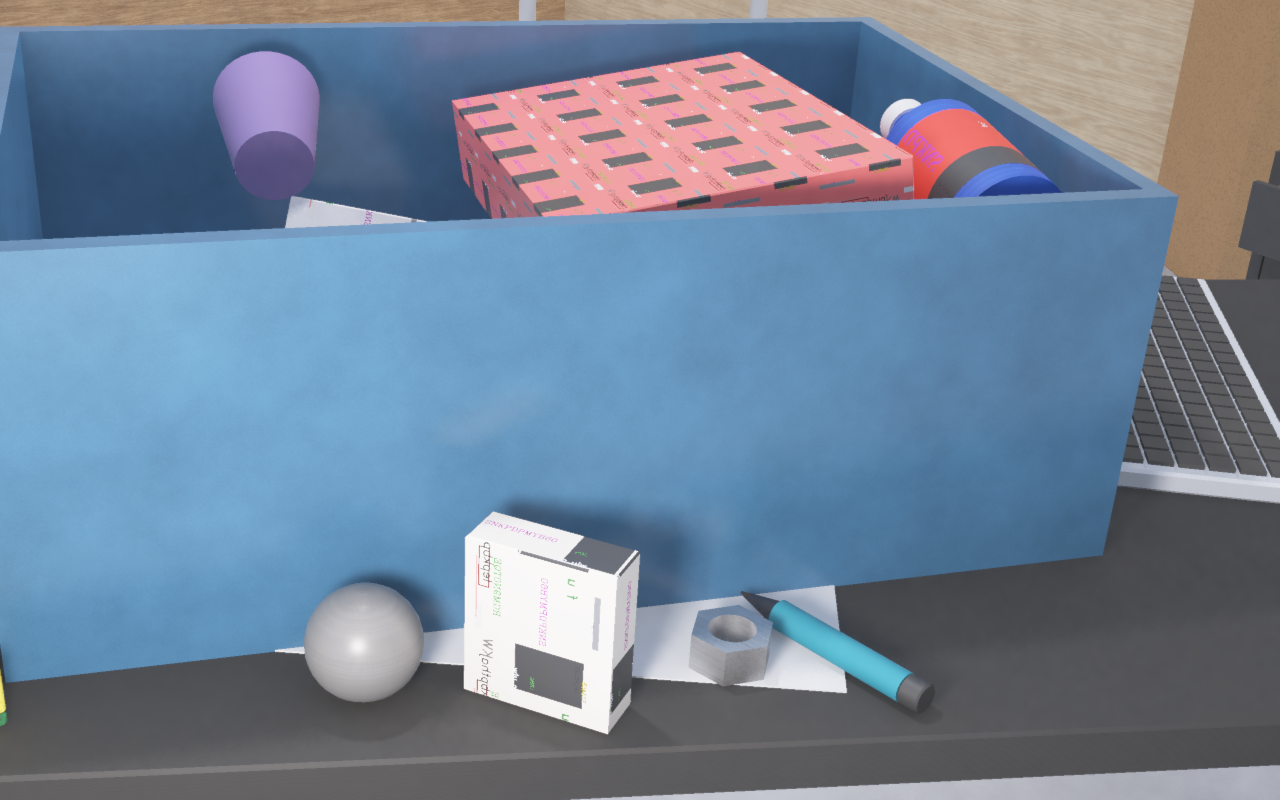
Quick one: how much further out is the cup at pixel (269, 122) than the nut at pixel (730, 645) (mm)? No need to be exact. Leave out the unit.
169

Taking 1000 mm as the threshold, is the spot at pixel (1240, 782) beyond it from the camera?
Yes

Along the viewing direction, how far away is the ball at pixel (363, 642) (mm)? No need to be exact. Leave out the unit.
749

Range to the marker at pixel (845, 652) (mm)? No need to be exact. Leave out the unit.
817

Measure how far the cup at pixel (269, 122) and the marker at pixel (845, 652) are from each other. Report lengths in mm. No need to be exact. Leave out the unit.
466

